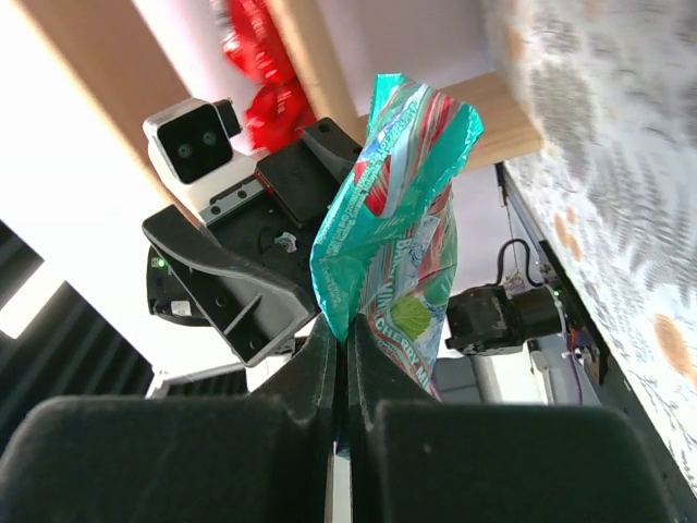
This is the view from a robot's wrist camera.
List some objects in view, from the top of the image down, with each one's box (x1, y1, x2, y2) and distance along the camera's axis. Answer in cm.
red plastic bag: [210, 0, 316, 153]; 43.1 cm
wooden shelf: [267, 0, 365, 141]; 38.6 cm
wooden shelf: [441, 73, 542, 171]; 48.2 cm

